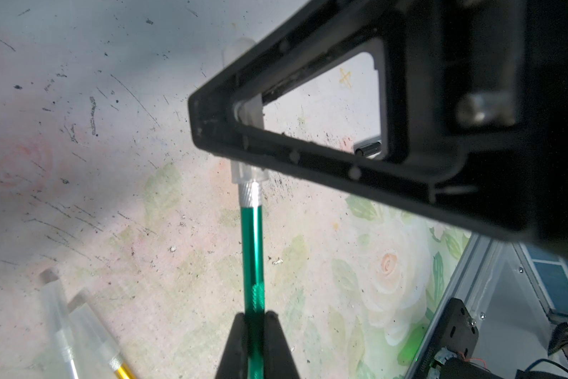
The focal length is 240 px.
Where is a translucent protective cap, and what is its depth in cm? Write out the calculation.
Position in the image: (95, 336)
Endpoints: (75, 309), (113, 360)
Span in the image = √((113 − 75)² + (360 − 309)²) = 64 px
Physical span ≈ 4.2 cm
Distance = focal length × physical span ÷ span in the image = 240 × 4.2 ÷ 64 = 15.8 cm
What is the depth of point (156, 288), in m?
0.181
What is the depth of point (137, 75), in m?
0.190
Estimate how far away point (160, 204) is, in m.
0.188
